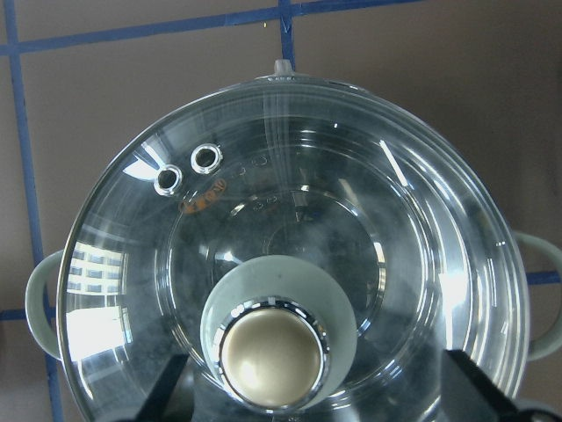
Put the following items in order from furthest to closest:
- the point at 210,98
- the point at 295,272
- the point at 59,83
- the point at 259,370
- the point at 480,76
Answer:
the point at 59,83 → the point at 480,76 → the point at 210,98 → the point at 295,272 → the point at 259,370

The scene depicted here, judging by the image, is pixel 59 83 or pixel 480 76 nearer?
pixel 480 76

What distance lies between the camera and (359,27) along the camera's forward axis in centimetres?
33.0

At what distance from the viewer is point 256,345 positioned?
146mm

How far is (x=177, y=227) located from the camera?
243mm

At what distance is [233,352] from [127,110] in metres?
0.27

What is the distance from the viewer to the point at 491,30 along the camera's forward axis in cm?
32.2

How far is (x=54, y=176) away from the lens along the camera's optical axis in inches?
14.11

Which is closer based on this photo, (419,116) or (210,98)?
(210,98)

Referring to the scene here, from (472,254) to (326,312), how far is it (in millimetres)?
97

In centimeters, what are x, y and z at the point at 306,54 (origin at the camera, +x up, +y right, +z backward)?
(12.6, 1.7, -33.5)

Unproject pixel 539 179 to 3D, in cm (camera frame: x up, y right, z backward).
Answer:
(2.3, 20.4, -32.5)

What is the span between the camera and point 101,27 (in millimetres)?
347

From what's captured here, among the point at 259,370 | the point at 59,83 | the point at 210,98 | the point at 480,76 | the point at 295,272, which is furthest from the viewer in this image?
the point at 59,83

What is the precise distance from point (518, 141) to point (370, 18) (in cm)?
15.5

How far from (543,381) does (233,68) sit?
1.202 feet

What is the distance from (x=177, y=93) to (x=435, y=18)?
0.22 m

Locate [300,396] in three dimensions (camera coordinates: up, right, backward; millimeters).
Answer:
(-67, 5, -145)

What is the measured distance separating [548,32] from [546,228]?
0.16m

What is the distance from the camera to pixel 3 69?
0.36m

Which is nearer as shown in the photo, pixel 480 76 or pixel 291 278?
pixel 291 278

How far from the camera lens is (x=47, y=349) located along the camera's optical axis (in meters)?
0.24

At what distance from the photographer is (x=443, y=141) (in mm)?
202
